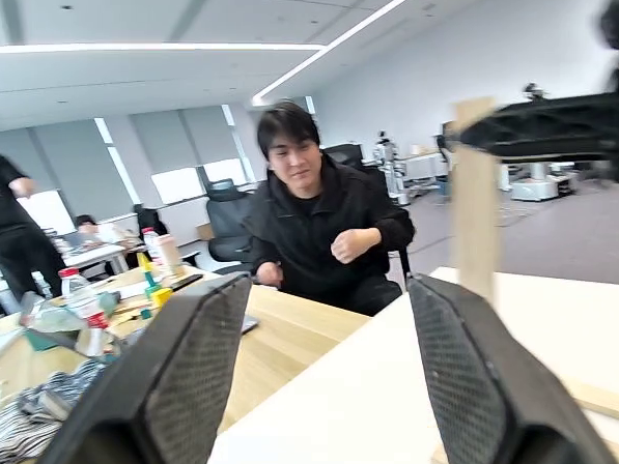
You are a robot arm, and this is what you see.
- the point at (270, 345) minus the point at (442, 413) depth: 549 millimeters
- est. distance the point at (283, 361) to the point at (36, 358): 772 millimeters
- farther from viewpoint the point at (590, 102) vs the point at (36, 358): The point at (36, 358)
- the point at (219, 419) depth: 75 millimeters
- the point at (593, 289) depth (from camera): 503 millimeters
